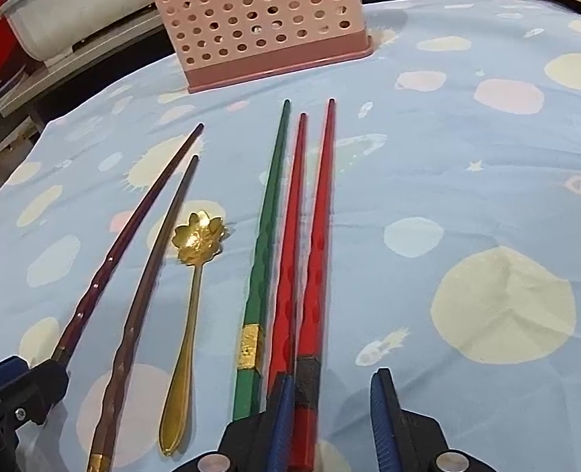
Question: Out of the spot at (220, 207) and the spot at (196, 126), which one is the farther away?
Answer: The spot at (196, 126)

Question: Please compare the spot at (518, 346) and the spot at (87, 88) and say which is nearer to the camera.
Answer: The spot at (518, 346)

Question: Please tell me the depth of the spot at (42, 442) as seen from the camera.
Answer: 5.7 inches

